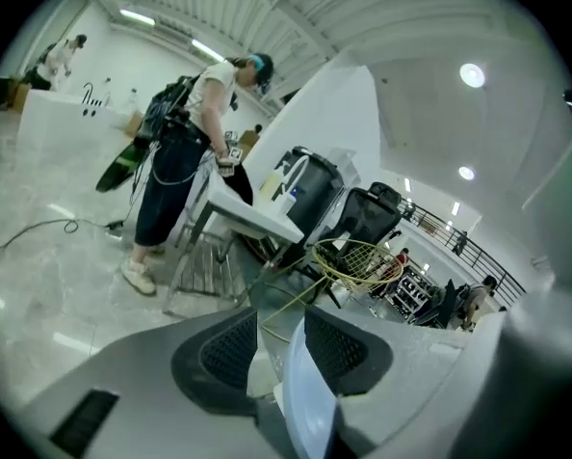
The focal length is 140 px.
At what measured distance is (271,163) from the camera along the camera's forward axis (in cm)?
130.7

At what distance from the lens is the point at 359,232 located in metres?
1.095

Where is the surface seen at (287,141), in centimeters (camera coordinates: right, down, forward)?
(1.7, -84.8, 127.4)

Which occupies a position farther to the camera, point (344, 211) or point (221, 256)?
point (344, 211)

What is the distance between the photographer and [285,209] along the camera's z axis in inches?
30.47

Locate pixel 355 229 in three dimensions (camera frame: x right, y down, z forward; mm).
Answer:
(571, -5, 1125)

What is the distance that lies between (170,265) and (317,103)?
1966 mm

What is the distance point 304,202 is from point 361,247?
1.824 feet

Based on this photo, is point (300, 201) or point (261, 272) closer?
point (261, 272)

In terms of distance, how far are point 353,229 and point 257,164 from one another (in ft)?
3.335

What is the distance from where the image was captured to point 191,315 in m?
0.724

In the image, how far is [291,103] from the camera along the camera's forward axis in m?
1.121

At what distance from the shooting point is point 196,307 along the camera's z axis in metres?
0.801

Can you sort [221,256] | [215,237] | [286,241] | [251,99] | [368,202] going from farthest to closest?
[251,99] > [215,237] > [368,202] > [221,256] > [286,241]

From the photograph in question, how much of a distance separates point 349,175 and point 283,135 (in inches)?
69.20

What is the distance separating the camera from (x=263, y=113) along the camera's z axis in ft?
10.678

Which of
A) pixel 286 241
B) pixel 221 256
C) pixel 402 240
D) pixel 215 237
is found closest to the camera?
pixel 286 241

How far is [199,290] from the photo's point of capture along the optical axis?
0.680 m

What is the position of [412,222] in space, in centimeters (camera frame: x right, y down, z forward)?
(457.6, -28.3, 430.5)

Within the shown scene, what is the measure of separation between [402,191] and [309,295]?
6.607m

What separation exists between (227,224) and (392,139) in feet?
22.616

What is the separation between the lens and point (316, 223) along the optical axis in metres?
1.334
